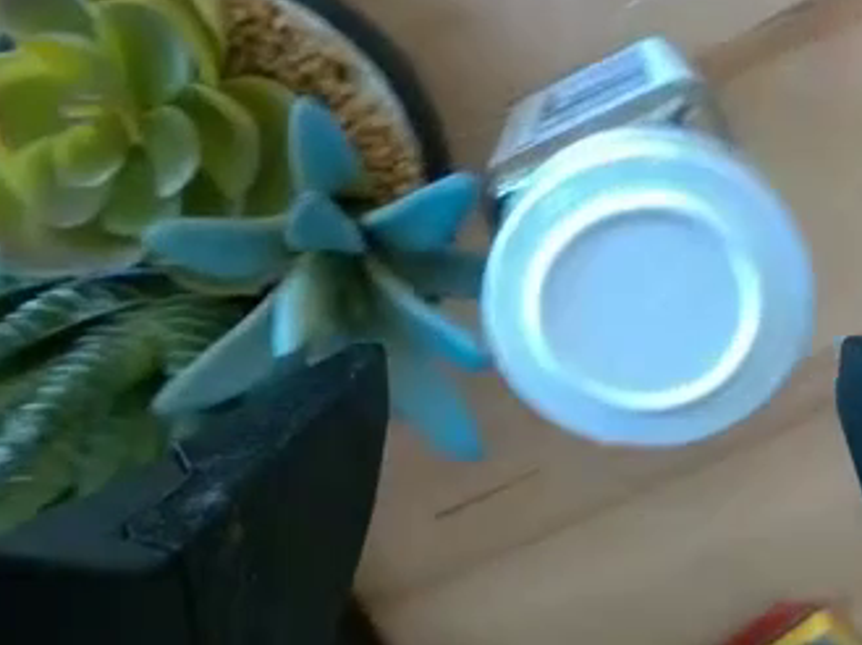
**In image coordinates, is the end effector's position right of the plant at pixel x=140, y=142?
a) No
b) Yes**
b

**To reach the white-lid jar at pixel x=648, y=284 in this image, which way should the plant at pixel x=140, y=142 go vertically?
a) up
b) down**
b

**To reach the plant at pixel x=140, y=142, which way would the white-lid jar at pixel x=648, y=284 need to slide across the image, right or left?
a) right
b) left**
b

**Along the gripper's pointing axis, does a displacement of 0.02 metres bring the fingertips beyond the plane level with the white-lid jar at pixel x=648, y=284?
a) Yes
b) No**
a

